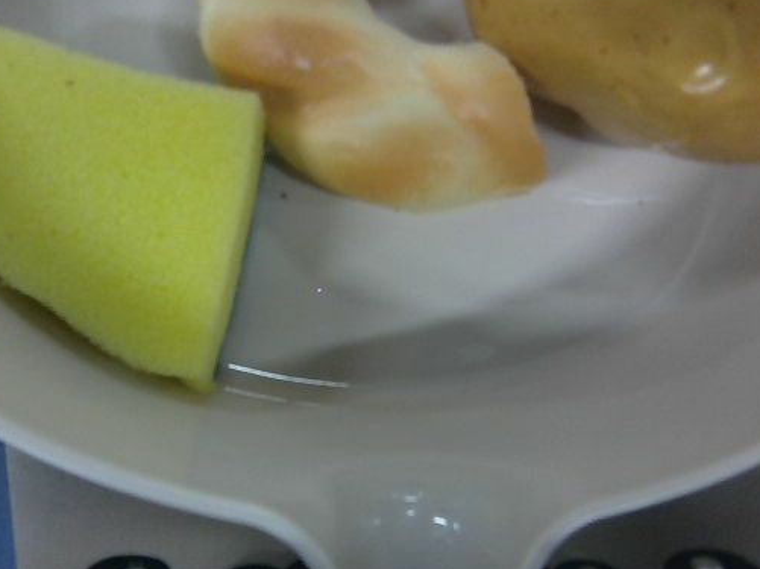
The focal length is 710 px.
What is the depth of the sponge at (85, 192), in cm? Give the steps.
Actual span ≈ 5.1 cm
Endpoints: (54, 310), (119, 65)
Span in the image = √((119 − 54)² + (310 − 65)²) = 253 px
Depth = focal length × actual span / span in the image = 710 × 5.1 / 253 = 14.3 cm
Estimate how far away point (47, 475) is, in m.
0.177
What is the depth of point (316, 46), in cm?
14.4
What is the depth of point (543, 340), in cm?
17.6
